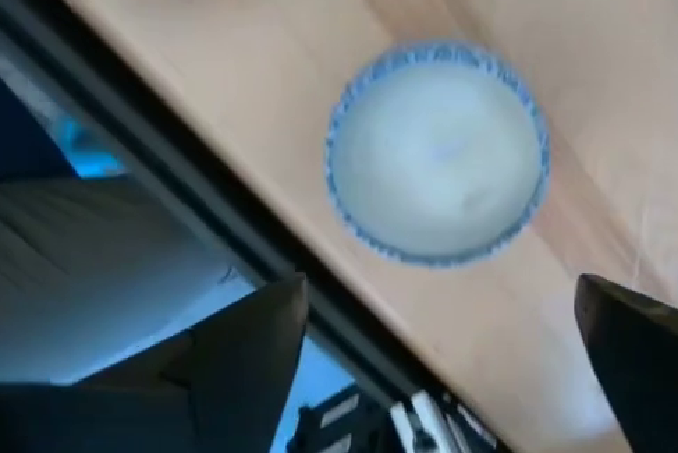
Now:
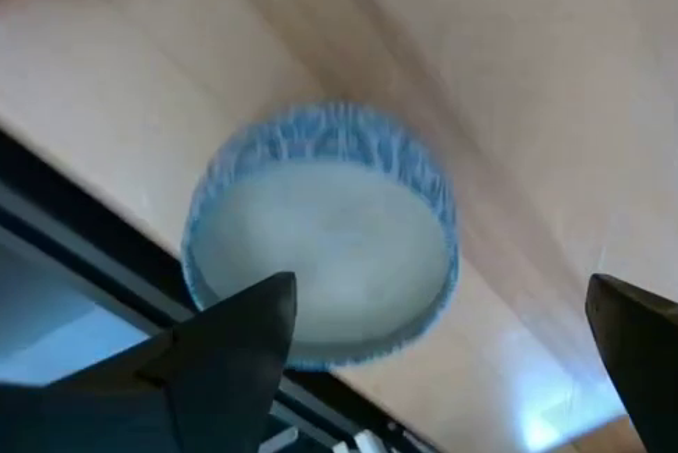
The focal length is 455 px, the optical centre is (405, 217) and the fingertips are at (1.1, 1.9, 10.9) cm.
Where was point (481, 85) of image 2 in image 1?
[530, 39]
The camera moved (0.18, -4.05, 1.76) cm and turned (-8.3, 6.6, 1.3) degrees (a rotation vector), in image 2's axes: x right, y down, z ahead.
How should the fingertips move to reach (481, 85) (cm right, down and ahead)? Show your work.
Same point in image 1: (530, 39)
Lens distortion: small
Corrected for the turn = (530, 39) rotated by (8.3, -6.6, -1.3) degrees = (477, -39)
Shift in y = -39 − 85 = -124 px
Pixels from centre = -39 − 217 = -256 px
Depth = (focal length × move down − pixels from centre × move ahead) ÷ shift = (455 × (-4.05) − (-256) × 1.76) ÷ (-124) = (-1842.75 − (-450.56)) ÷ (-124) = -1392.19 ÷ (-124) = 11.2 cm
Right of the camera = (x − centre x) × depth ÷ focal length = (481 − 405) × 11.2 ÷ 455 = 1.9 cm
Down from the camera = (y − centre y) × depth ÷ focal length = (85 − 217) × 11.2 ÷ 455 = -3.2 cm
From the fingertips = (right, down, depth) − fingertips = (1.9, -3.2, 11.2) − (1.1, 1.9, 10.9) = (0.8, -5.1, 0.3) cm
Would the fingertips close on that exact spot? no
